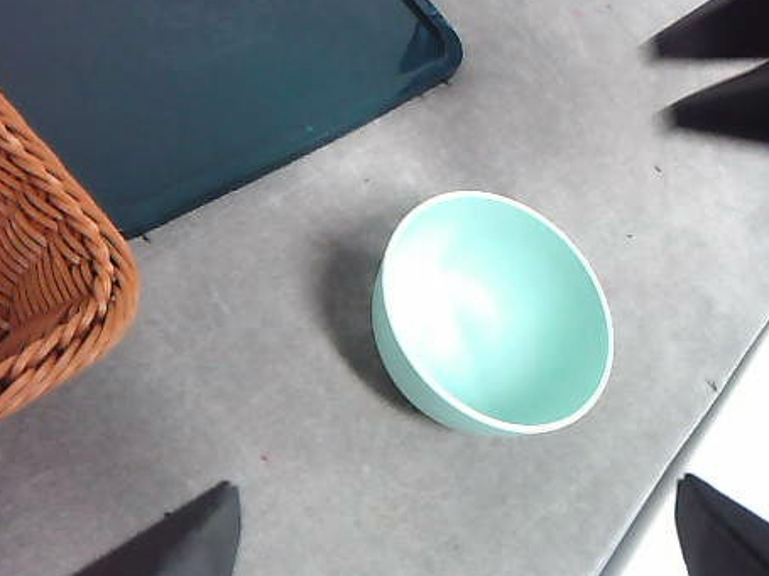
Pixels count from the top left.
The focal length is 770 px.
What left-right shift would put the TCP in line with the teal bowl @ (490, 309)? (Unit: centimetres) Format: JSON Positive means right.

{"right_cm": 1.5}

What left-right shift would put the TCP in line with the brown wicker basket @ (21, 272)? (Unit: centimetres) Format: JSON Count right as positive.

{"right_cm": -16.0}

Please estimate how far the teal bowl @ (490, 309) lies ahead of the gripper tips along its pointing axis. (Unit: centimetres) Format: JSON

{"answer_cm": 28.4}

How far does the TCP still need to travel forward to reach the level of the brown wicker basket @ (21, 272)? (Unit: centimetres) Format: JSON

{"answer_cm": 16.3}

